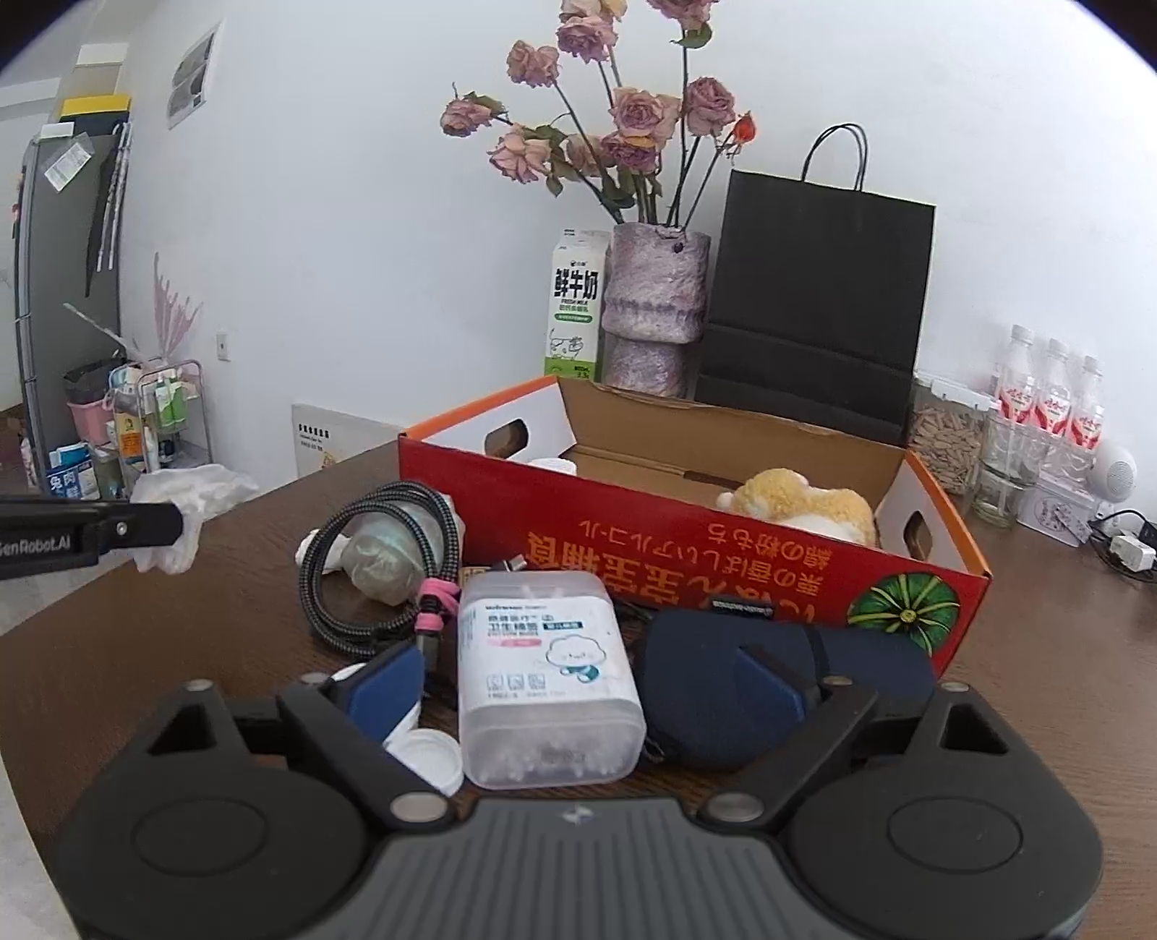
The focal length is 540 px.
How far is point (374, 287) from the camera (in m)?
0.948
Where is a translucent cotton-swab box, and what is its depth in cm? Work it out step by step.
Pixel: (550, 680)
Edge pixels: (456, 684), (631, 672)
Size in pixels = √((631 − 456)² + (684 − 672)²) = 175 px
True size ≈ 6.2 cm
Depth = focal length × true size ÷ size in pixels = 540 × 6.2 ÷ 175 = 19.1 cm
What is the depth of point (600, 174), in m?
0.602
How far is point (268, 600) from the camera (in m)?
0.263
